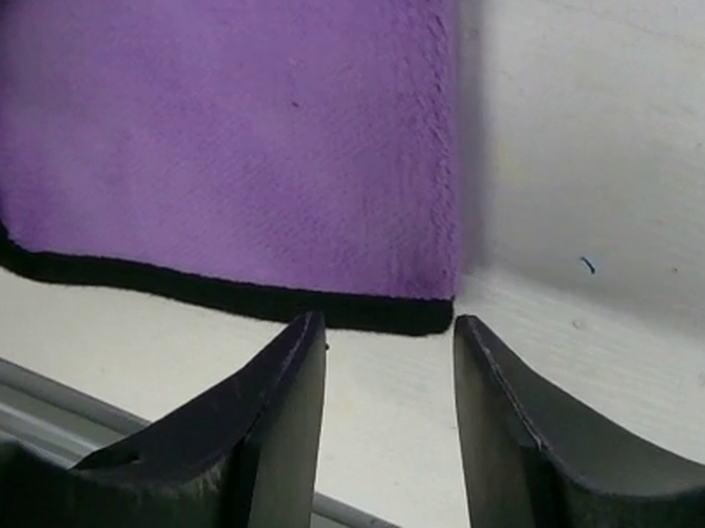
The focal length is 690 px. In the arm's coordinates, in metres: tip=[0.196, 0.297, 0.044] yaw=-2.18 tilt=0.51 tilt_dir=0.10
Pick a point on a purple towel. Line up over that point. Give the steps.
Purple towel: at (219, 72)
Spot straight below the gripper: (423, 278)
Offset right in the picture ≈ -0.050 m
Offset up in the picture ≈ 0.048 m
Picture right, in the arm's axes = (cos(yaw), sin(yaw)) = (cos(-2.18), sin(-2.18)) = (-0.572, -0.820)
Picture up, in the arm's axes = (-sin(yaw), cos(yaw)) = (0.820, -0.572)
Move = offset right × picture right + offset up × picture up = -0.050 × (-0.572, -0.820) + 0.048 × (0.820, -0.572) = (0.068, 0.014) m
New position = tip + move = (0.196, 0.297) + (0.068, 0.014) = (0.264, 0.311) m
Length of the move = √(0.068² + 0.014²) = 0.069 m
Lined up before moving (within 0.02 m)? 0.069 ≥ 0.02, so no
